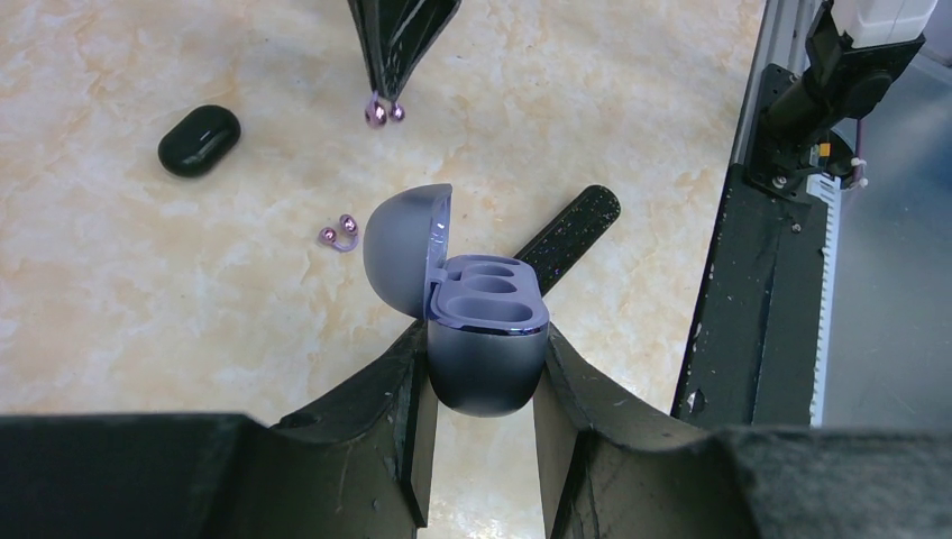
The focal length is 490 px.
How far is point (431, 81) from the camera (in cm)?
46.8
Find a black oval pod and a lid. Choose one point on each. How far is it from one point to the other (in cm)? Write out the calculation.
Black oval pod: pixel (203, 137), depth ~ 36.6 cm
Lid: pixel (408, 225), depth ~ 10.5 cm
Gap in the image plane ~ 21.7 cm
Depth gap = 36.6 - 10.5 = 26.1 cm
Straight-line distance = sqrt(gap in the image plane**2 + depth gap**2) = sqrt(21.7**2 + 26.1**2) = 33.9 cm
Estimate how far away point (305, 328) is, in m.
0.351
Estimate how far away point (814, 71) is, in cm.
46.9
